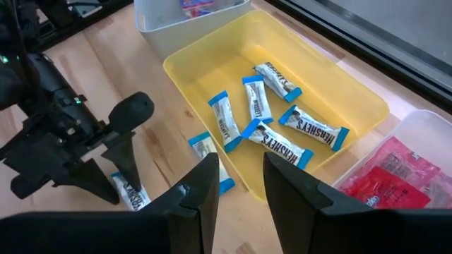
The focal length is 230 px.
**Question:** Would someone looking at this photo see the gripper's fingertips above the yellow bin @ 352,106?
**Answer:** No.

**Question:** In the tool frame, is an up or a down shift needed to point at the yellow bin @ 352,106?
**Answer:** For pointing at the yellow bin @ 352,106, the required vertical shift in the tool frame is down.

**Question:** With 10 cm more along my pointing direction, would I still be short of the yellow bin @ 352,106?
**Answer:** yes

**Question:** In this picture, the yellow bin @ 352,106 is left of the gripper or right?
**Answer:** With respect to the fingers, the yellow bin @ 352,106 is located on the right.

